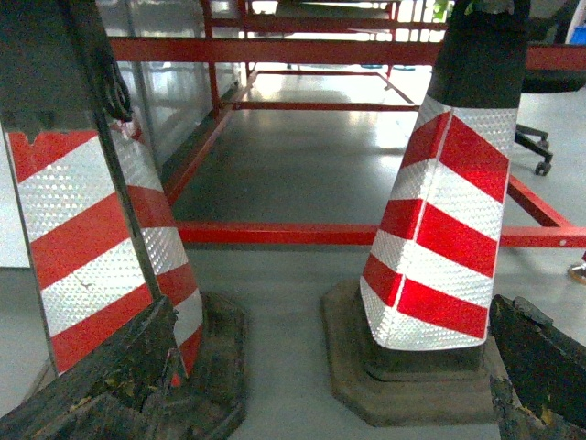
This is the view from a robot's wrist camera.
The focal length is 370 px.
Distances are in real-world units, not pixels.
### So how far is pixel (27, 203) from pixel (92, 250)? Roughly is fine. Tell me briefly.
Around 3 inches.

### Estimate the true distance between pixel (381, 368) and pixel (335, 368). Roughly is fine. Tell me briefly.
3 inches

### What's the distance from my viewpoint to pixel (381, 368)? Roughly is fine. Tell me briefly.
27 inches, roughly.

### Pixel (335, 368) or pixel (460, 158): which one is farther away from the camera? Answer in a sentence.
Pixel (335, 368) is farther.

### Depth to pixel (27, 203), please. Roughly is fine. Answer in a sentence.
That's 17 inches.

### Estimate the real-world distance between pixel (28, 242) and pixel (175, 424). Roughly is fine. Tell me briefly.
Close to 13 inches.

